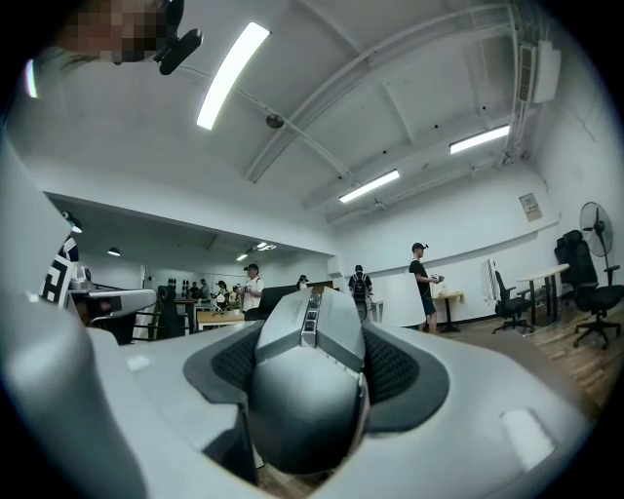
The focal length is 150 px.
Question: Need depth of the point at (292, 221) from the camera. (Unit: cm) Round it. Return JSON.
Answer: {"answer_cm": 354}

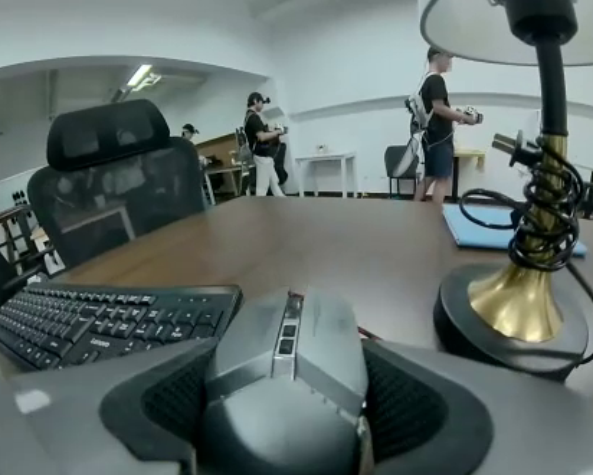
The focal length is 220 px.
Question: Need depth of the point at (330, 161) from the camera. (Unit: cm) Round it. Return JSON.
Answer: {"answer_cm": 367}

